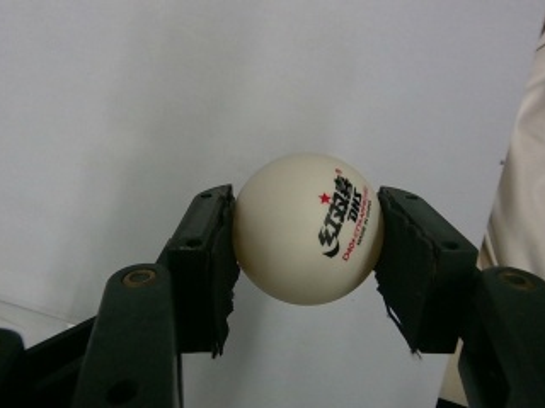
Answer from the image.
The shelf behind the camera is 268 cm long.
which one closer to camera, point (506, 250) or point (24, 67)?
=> point (24, 67)
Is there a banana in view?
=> No, there is no banana in view.
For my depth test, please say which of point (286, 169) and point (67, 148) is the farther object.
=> point (67, 148)
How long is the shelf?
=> 268 cm
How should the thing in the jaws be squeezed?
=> Gently
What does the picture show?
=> Two black gripper jaws hold a white table tennis ball with black and red printing in front of a plain pale surface.
